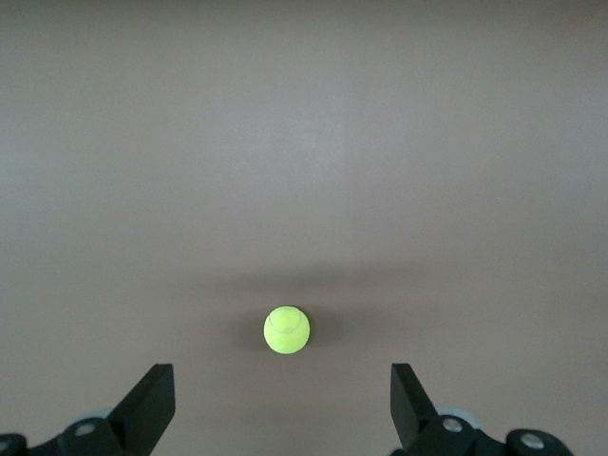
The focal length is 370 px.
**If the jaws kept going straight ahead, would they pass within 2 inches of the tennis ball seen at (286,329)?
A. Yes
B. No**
B.

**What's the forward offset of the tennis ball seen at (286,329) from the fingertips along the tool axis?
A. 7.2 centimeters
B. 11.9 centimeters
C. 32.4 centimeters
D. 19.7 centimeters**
C.

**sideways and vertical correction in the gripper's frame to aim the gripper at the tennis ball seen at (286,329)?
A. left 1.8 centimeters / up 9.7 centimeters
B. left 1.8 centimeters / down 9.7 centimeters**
B.

